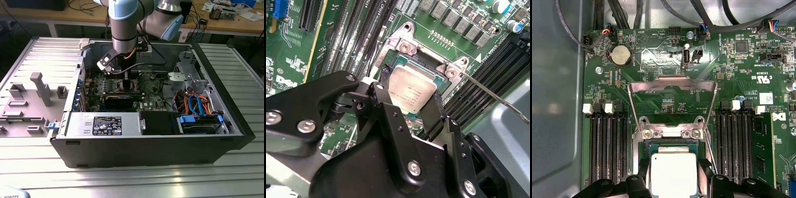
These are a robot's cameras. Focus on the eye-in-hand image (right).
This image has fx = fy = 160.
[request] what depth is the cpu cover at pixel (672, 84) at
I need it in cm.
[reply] 11 cm
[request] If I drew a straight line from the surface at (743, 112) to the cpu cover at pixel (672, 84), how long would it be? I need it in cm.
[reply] 8 cm
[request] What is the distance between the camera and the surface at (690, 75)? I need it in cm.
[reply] 17 cm
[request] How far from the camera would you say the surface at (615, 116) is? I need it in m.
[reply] 0.16 m
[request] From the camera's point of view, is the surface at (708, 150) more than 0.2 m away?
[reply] no
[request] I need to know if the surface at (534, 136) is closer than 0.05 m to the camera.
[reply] no
